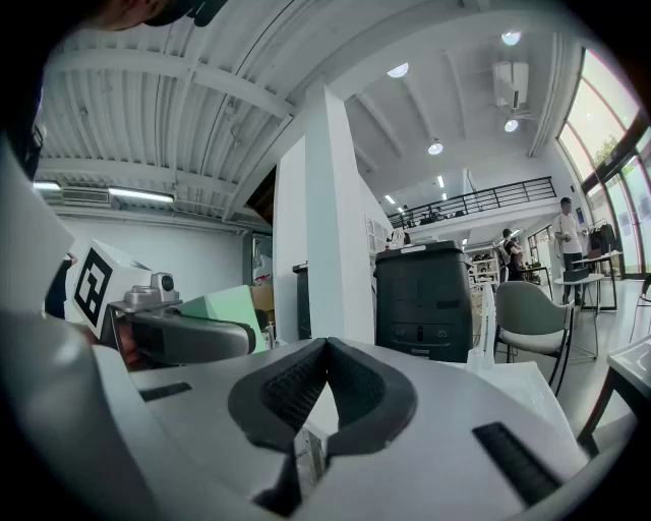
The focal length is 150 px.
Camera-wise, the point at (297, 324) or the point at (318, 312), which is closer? point at (318, 312)
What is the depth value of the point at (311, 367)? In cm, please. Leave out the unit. 8.1
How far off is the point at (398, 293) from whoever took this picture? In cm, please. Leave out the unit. 81.3
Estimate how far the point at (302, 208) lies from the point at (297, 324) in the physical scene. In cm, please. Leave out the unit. 125.7
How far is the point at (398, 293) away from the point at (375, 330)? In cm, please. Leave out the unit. 31.7
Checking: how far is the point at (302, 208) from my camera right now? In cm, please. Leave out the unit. 171.1
